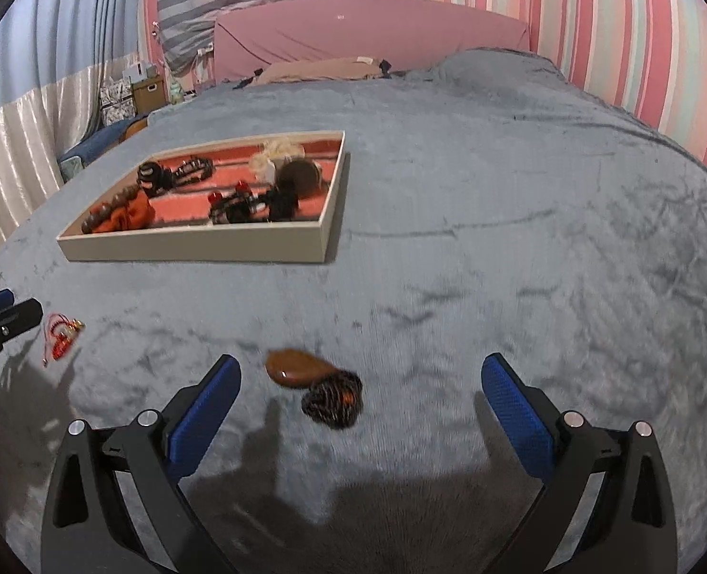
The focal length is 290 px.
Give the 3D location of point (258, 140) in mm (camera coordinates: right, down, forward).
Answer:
(-137, -208, 370)

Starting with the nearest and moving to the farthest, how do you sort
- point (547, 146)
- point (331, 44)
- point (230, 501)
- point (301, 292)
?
point (230, 501)
point (301, 292)
point (547, 146)
point (331, 44)

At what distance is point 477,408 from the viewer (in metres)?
0.135

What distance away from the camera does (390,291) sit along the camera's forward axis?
7.79 inches

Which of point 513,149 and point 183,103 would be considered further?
point 183,103

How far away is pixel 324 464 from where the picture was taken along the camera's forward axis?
4.69 inches

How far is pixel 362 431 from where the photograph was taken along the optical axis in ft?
0.429

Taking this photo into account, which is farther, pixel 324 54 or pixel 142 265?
pixel 324 54

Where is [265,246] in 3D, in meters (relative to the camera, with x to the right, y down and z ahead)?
(-0.064, -0.029, 0.206)

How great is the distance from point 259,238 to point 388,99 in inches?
28.96

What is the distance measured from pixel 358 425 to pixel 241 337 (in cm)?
8.8

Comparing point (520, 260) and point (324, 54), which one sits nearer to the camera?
point (520, 260)

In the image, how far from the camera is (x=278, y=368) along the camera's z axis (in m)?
0.149

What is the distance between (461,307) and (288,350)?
11.1 centimetres

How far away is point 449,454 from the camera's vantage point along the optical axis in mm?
119

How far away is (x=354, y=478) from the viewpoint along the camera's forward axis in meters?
0.114

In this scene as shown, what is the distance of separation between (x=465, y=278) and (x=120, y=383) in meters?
0.248

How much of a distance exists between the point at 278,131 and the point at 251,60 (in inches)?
57.32

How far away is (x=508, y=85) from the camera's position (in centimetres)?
63.3

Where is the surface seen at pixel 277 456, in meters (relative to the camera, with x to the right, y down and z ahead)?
(-0.037, 0.081, 0.121)

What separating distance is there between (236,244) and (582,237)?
0.316 meters

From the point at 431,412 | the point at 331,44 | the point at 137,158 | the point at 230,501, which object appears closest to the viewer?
the point at 230,501

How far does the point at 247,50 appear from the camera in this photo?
127.9cm
